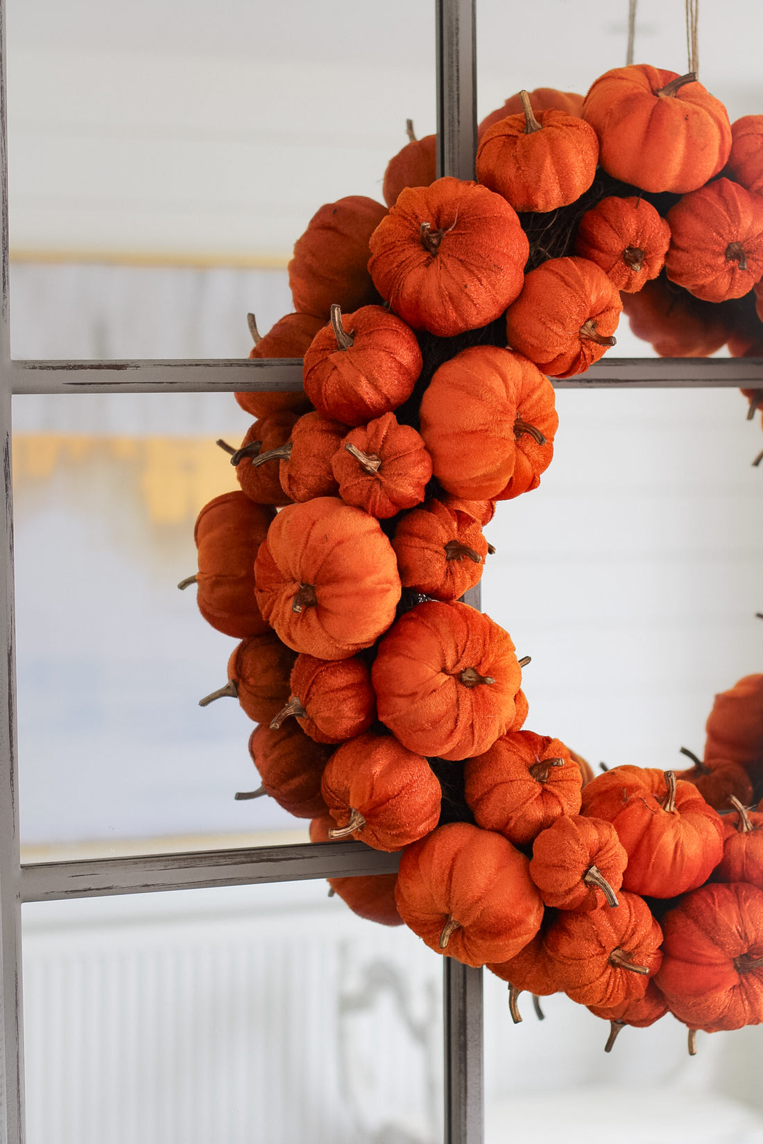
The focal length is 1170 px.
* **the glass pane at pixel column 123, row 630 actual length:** 27.8 centimeters
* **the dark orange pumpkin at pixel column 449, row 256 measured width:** 8.5 centimeters
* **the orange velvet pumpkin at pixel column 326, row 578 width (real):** 8.5 centimeters
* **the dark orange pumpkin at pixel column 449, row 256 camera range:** 63.2 centimeters
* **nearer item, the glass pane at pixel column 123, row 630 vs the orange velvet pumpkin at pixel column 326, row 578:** the orange velvet pumpkin
